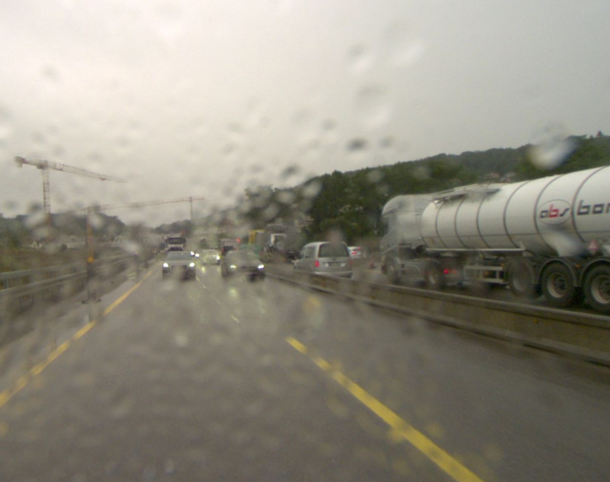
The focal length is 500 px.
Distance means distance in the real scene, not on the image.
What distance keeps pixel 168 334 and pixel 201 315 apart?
8.83 feet

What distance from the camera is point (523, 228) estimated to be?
15.5m

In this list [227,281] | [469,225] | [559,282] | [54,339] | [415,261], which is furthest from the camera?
[227,281]

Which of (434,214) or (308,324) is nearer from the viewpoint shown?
(308,324)

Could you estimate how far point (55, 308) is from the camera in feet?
45.6

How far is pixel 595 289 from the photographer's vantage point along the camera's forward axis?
42.5 ft

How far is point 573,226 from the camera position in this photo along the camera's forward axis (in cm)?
1383

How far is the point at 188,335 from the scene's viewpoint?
372 inches

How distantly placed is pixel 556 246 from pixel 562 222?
83 centimetres

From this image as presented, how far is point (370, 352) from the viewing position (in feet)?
27.6

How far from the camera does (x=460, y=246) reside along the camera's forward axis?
61.8ft

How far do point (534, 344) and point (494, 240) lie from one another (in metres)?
8.86

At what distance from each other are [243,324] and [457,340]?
4.08 metres

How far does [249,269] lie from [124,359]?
18263 millimetres

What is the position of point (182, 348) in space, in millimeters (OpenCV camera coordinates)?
(-2138, 1835, 8278)

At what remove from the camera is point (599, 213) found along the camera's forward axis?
13.1 metres

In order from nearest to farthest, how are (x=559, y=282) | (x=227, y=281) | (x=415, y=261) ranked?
(x=559, y=282) → (x=415, y=261) → (x=227, y=281)

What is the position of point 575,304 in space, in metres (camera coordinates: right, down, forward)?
(5.76, 1.47, 13.48)

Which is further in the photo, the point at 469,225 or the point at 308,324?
the point at 469,225

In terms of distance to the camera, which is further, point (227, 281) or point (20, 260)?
point (20, 260)

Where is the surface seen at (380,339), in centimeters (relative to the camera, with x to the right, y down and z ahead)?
(117, 176, 955)

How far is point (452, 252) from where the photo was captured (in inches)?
759

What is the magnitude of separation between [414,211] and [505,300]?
6109 mm
